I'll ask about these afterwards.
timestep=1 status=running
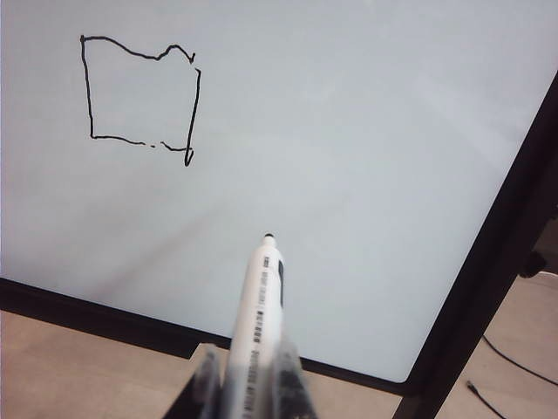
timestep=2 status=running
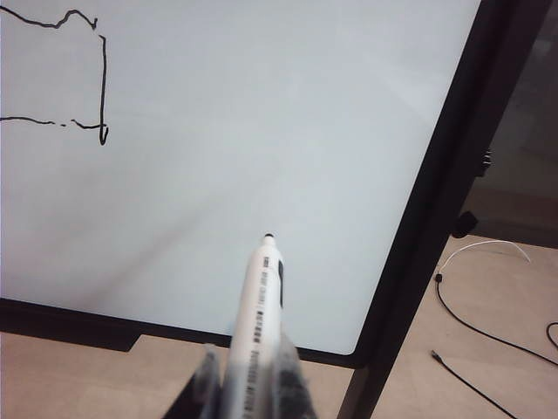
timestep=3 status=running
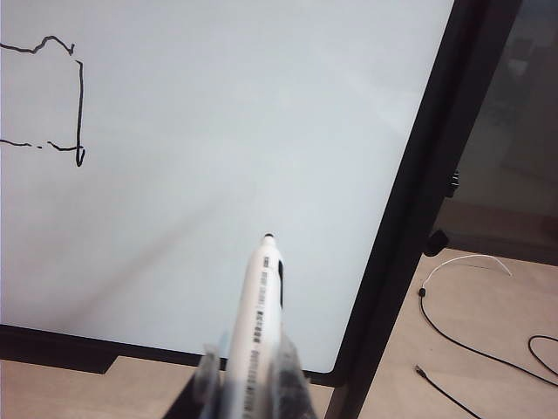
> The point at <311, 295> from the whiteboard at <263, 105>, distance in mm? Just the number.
174
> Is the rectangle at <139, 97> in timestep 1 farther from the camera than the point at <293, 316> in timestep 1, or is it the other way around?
point at <293, 316> in timestep 1
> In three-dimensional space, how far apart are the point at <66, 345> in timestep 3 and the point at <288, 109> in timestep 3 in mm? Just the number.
310
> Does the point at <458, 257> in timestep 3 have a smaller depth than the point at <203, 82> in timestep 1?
No
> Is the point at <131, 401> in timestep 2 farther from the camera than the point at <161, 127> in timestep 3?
Yes
